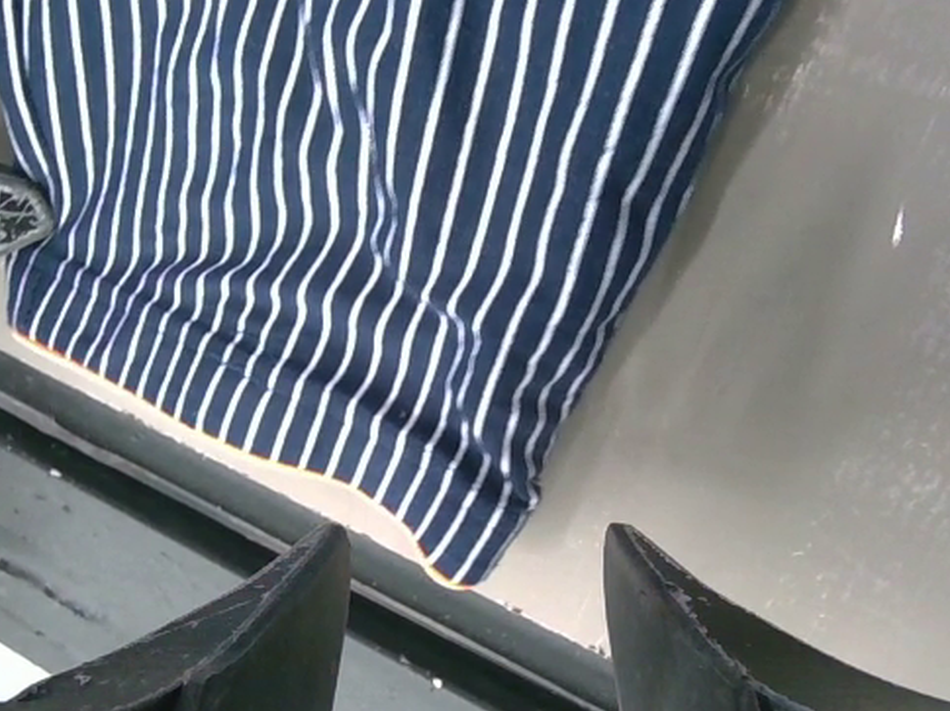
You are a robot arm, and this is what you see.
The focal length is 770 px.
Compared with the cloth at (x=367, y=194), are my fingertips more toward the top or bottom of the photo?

bottom

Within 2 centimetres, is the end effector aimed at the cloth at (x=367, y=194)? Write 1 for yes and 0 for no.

0

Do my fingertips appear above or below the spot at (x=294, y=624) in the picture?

above

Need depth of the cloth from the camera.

15.8 centimetres

